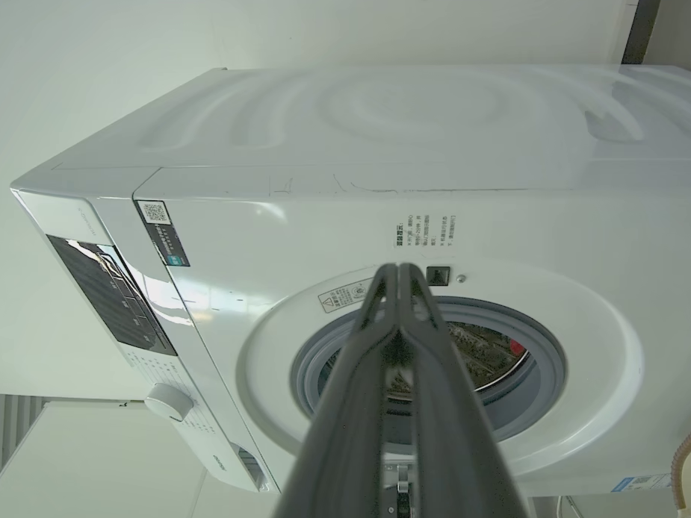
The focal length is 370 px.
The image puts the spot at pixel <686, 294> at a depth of 30.5 cm.
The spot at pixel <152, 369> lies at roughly 47.2 cm from the camera.
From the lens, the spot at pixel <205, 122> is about 43.8 cm away.
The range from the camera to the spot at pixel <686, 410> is 42.0 cm.
